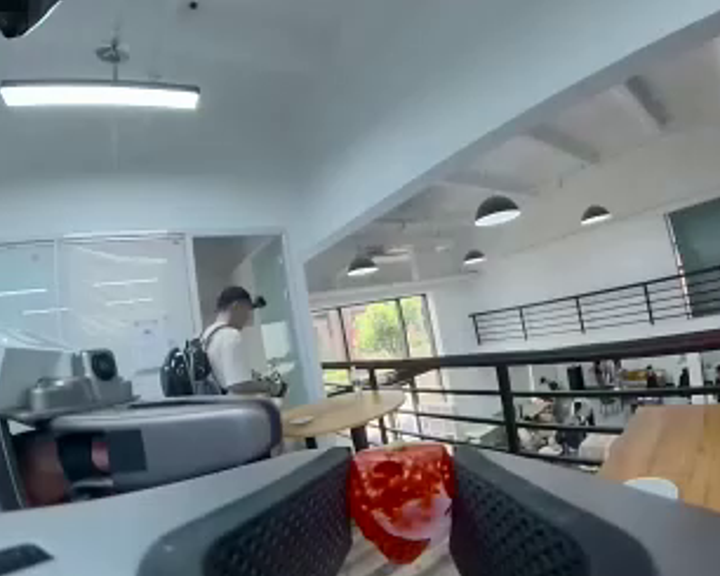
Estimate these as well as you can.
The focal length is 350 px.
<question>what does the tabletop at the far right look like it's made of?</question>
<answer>light brown wood</answer>
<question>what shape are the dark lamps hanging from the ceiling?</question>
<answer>they're shaped like domes.</answer>
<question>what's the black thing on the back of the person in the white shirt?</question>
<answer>it's a backpack.</answer>
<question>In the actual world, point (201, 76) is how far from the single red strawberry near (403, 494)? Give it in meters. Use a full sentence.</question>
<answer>The distance separating point (201, 76) and the single red strawberry near (403, 494) is roughly 2.53 m.</answer>
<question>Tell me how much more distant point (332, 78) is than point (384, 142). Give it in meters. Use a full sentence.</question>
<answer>Relative to point (384, 142), point (332, 78) is further back by 0.36 m.</answer>
